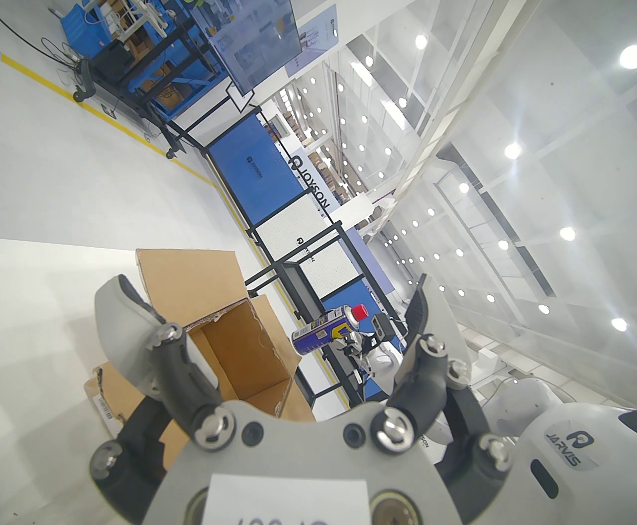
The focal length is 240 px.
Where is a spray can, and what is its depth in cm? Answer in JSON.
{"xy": [339, 321], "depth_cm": 54.1}
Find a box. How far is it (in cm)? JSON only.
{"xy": [197, 289], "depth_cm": 39.6}
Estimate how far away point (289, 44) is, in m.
2.334
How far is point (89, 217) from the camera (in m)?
1.198
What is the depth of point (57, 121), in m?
1.307
